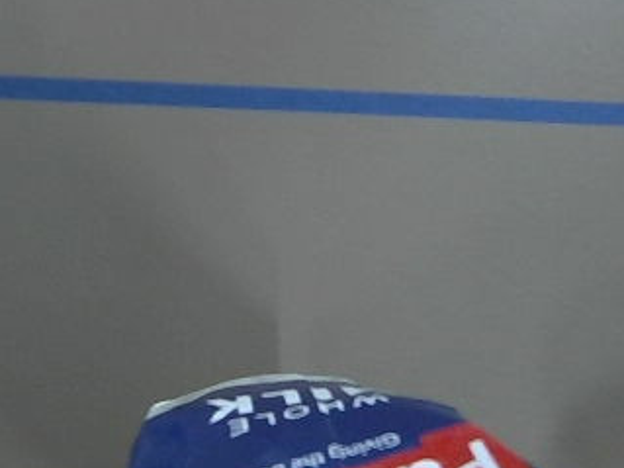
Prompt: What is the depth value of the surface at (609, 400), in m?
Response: ~0.380 m

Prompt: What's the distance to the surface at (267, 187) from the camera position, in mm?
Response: ~373 mm

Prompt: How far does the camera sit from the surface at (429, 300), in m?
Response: ~0.376 m

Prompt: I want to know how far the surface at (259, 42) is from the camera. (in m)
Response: ~0.378 m

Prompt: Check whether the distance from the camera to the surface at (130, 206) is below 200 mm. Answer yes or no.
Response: No

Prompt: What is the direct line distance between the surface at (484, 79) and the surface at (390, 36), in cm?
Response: ~4.4 cm

